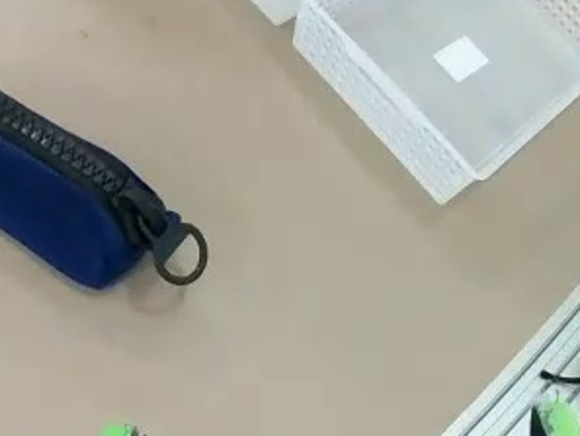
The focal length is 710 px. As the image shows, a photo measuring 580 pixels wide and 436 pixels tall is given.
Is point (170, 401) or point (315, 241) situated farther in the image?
point (315, 241)

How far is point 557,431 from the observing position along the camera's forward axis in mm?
127

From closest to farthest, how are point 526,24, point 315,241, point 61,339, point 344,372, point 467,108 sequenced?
point 61,339
point 344,372
point 315,241
point 467,108
point 526,24

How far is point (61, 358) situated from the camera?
0.46m

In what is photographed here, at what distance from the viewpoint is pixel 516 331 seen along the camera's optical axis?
54.1 cm

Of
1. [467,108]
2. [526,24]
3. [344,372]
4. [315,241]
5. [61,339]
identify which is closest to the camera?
[61,339]

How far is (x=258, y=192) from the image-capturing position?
53.9 centimetres

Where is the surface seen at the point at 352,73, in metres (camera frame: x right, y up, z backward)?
(0.050, 0.114, -0.551)

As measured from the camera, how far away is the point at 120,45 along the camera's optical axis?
22.25 inches

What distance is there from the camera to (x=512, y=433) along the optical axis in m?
0.66

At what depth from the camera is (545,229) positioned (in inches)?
23.06

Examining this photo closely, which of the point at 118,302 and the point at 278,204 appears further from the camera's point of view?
the point at 278,204

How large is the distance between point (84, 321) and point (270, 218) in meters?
0.16

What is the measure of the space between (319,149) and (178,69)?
0.437 ft

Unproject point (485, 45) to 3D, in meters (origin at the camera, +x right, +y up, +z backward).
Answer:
(0.189, 0.165, -0.651)

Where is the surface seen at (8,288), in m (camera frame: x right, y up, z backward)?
(-0.197, -0.050, -0.467)

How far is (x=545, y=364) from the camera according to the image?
696 millimetres

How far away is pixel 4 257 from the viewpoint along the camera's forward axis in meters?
0.47

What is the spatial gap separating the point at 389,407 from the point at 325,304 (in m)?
0.09

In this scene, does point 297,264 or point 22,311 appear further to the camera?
point 297,264

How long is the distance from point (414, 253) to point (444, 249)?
26 millimetres

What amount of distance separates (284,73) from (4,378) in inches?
13.02

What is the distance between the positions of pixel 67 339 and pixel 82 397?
4.2 centimetres
